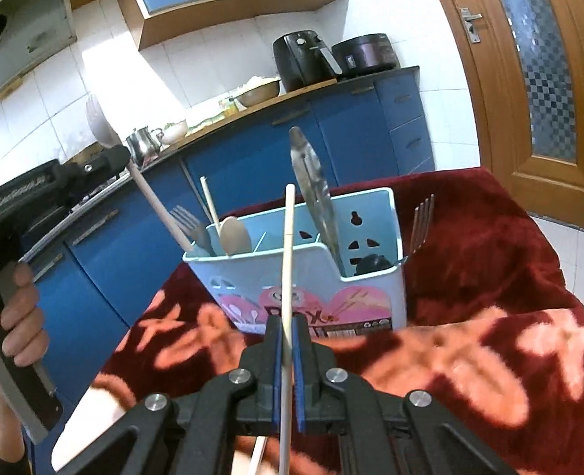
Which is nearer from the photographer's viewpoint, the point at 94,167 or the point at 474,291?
the point at 94,167

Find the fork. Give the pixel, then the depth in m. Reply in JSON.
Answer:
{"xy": [103, 125], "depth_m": 0.162}

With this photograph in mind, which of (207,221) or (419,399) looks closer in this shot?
(419,399)

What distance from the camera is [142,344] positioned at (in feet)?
1.051

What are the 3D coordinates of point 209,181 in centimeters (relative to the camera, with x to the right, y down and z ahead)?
(-22.6, -15.7, 72.0)

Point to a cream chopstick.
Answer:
(289,247)

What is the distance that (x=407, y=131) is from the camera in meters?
1.183

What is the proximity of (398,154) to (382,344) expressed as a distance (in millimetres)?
1159

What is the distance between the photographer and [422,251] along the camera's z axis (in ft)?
0.942

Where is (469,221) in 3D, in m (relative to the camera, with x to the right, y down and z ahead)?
(0.222, -0.023, 0.290)

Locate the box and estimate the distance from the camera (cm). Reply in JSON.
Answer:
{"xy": [310, 274], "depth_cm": 20.1}

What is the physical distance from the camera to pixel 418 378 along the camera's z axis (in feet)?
0.555

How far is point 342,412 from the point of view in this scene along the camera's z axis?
6.3 cm

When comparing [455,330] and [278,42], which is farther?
[278,42]

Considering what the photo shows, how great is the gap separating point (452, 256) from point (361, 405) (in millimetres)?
255

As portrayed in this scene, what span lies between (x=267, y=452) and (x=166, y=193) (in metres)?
0.655

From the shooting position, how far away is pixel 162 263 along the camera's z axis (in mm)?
691

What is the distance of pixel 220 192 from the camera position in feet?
2.449

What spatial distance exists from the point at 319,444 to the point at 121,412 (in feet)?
0.777

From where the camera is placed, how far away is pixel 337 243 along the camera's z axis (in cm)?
23.1
